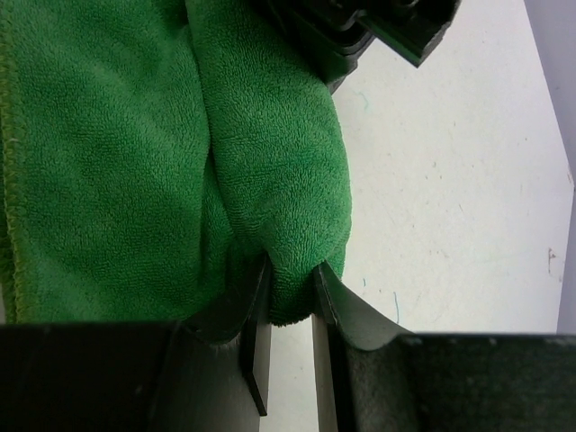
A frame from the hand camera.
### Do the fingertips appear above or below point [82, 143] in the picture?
In the picture, the fingertips are below point [82, 143].

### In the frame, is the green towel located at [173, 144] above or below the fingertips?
In the frame, the green towel located at [173, 144] is above the fingertips.

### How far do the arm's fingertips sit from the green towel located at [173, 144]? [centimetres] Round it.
That's about 7 centimeters.

